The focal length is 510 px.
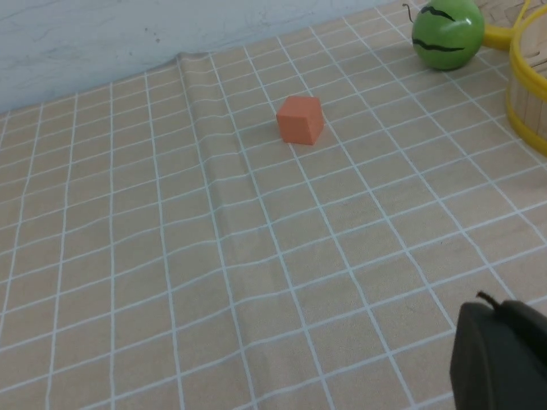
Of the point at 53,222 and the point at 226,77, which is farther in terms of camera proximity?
the point at 226,77

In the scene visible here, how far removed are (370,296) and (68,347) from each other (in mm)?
237

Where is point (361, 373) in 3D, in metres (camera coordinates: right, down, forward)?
(0.058, 0.111, 0.335)

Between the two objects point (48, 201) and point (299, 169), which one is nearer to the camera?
point (299, 169)

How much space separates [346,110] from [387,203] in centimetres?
15.6

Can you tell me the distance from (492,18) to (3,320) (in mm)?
606

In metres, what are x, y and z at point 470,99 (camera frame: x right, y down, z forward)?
(0.202, -0.108, 0.524)

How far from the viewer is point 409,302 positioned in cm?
36.6

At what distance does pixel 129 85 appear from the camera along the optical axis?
71.5cm

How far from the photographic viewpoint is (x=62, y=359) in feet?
1.318

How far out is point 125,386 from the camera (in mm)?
371

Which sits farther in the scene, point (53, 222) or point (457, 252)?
point (53, 222)

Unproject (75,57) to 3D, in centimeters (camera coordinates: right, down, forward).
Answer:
(-26.8, -20.0, 71.4)

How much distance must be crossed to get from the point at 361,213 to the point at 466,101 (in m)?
0.186

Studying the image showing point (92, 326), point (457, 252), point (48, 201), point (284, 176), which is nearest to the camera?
point (457, 252)

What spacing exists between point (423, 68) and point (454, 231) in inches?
10.10

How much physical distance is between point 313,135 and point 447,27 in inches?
7.01

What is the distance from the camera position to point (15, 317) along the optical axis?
1.461ft

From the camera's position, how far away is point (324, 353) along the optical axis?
35.3cm

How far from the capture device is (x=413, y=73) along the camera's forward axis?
582 millimetres

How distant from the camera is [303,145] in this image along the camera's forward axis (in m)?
0.530

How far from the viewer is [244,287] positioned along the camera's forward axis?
0.410 meters

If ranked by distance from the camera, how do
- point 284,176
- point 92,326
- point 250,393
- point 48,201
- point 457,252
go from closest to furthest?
point 250,393, point 457,252, point 92,326, point 284,176, point 48,201
